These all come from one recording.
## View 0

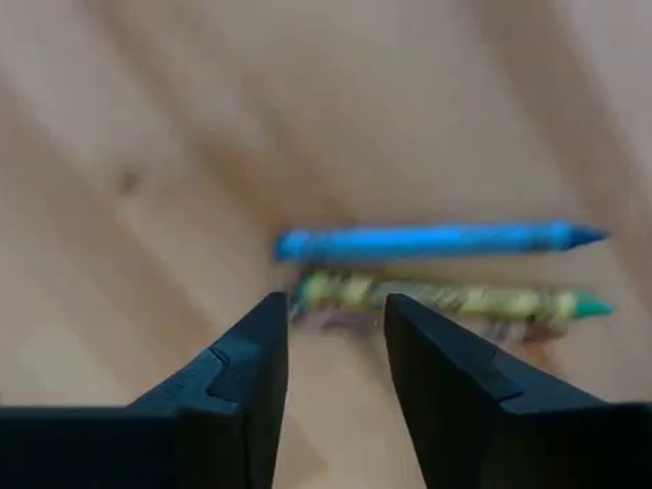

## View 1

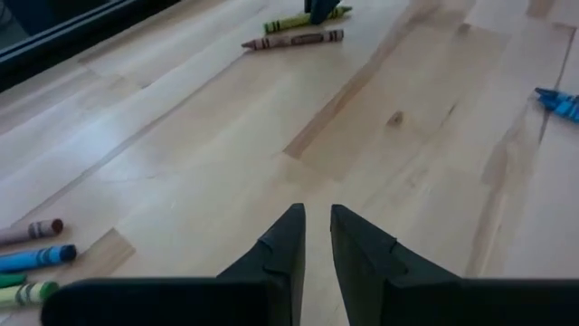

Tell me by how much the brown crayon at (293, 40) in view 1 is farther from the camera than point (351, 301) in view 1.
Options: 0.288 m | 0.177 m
0.177 m
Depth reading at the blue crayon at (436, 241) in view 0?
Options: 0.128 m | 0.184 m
0.128 m
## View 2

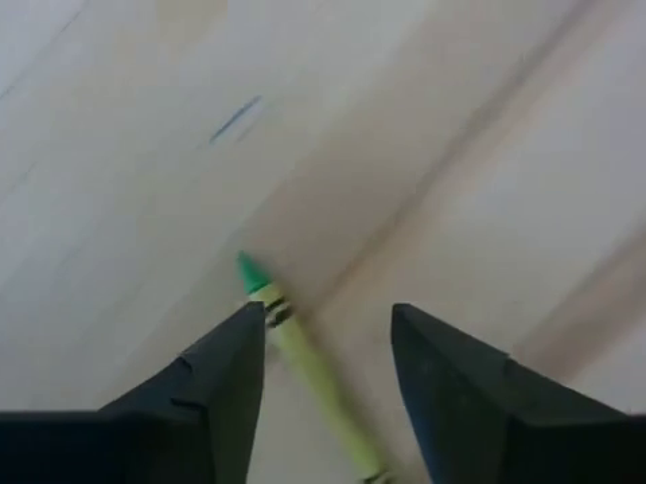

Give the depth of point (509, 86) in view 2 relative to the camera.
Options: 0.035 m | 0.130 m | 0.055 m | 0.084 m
0.130 m
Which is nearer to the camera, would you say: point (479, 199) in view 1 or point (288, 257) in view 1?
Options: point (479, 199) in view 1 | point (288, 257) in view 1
point (288, 257) in view 1
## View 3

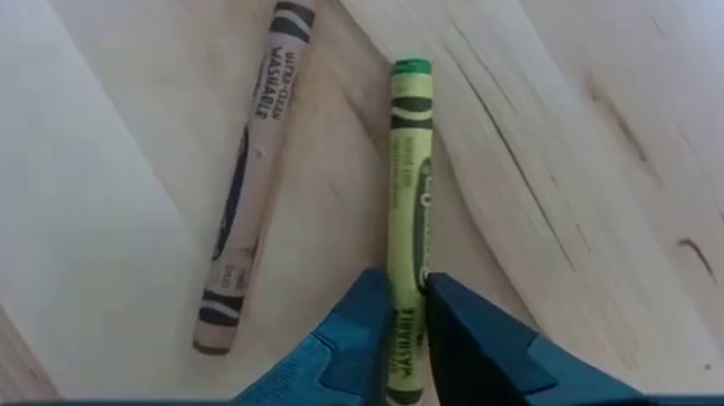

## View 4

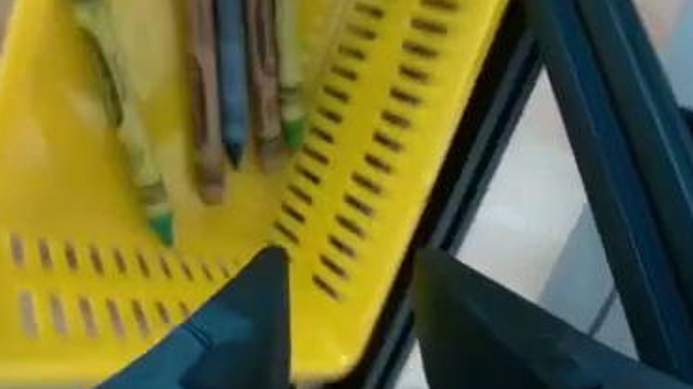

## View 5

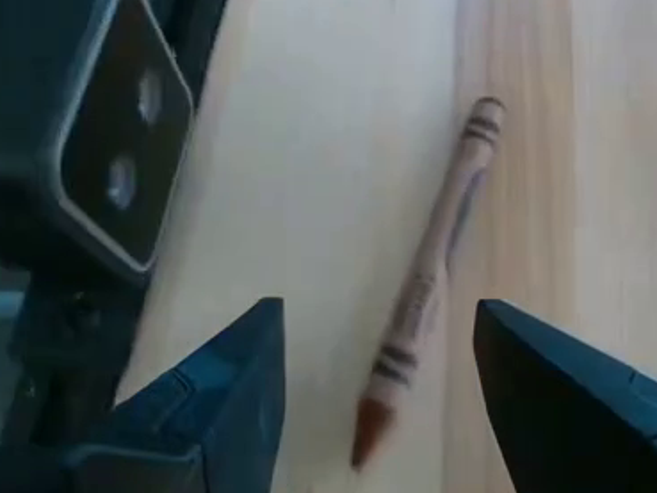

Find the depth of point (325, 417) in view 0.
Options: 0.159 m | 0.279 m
0.159 m
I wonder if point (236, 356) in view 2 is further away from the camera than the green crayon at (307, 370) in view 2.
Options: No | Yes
No
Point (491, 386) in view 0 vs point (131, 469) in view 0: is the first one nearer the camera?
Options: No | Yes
No
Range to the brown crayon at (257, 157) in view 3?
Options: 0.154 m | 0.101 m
0.101 m
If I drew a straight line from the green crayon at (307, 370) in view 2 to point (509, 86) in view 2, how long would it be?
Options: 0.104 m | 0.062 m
0.104 m
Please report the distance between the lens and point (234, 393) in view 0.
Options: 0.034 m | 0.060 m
0.060 m
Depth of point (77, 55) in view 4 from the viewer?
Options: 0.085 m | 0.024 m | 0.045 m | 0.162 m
0.162 m
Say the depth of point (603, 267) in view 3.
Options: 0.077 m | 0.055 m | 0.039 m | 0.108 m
0.108 m
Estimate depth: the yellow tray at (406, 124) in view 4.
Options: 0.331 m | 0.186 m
0.186 m
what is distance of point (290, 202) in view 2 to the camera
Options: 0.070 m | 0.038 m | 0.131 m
0.131 m
